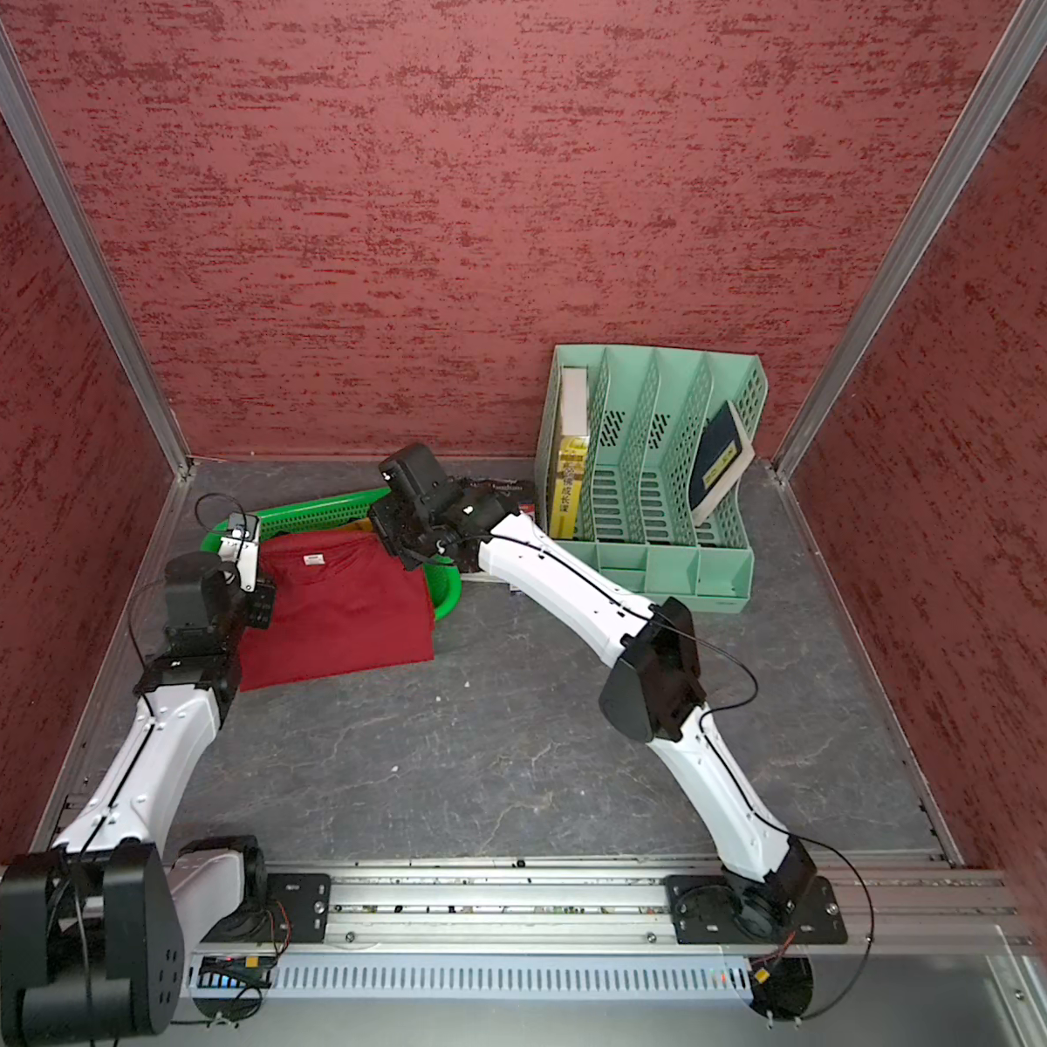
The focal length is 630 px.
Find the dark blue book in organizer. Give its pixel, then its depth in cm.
(723, 451), 104.8 cm
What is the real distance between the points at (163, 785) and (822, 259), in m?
1.085
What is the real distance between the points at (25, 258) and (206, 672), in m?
0.618
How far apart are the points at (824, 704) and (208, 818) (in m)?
0.878
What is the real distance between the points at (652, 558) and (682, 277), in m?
0.438
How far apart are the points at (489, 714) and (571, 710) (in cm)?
12.0
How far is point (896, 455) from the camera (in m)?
0.970
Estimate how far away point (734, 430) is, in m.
1.026
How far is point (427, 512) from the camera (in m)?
0.703
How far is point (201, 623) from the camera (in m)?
0.636
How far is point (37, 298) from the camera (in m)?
0.851
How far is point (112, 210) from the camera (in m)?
0.900
